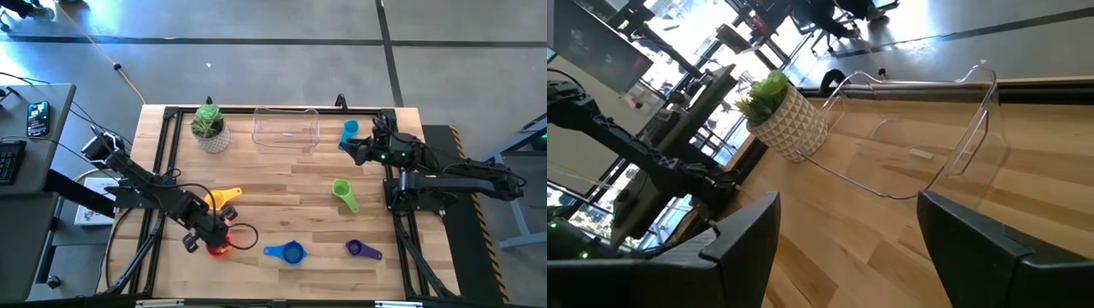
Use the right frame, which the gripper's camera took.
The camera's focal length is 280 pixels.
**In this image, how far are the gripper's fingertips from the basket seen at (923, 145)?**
33.5 centimeters

